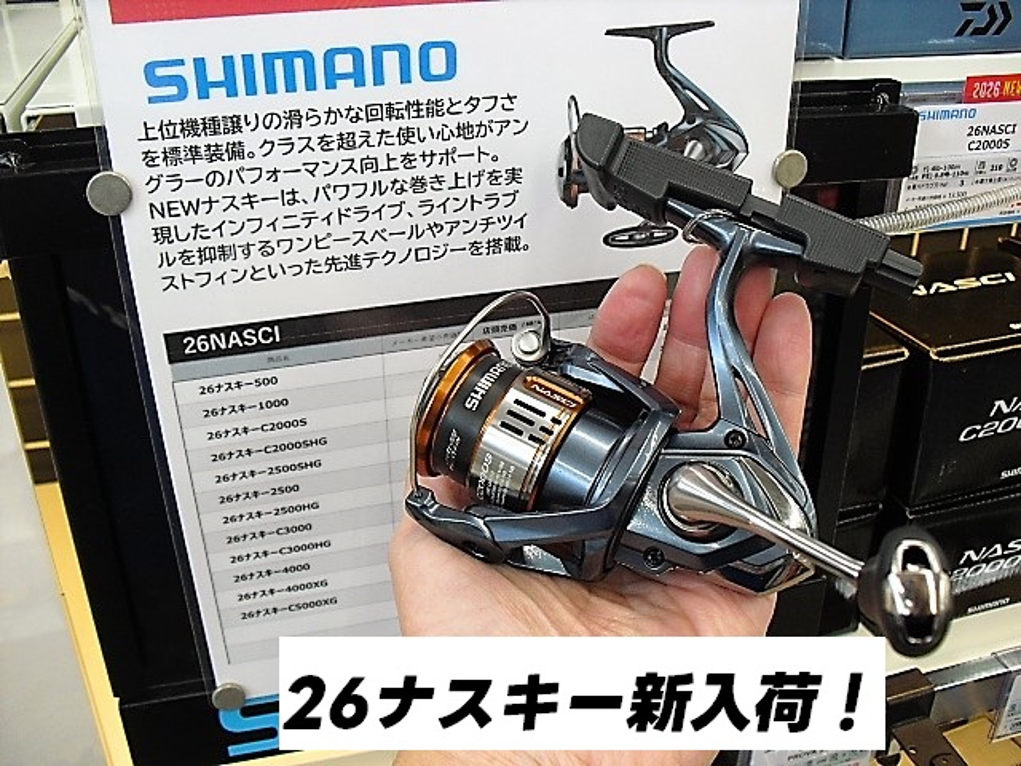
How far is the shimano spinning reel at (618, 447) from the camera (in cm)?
27.2
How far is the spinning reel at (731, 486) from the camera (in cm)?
27.2
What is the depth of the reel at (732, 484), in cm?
27.2
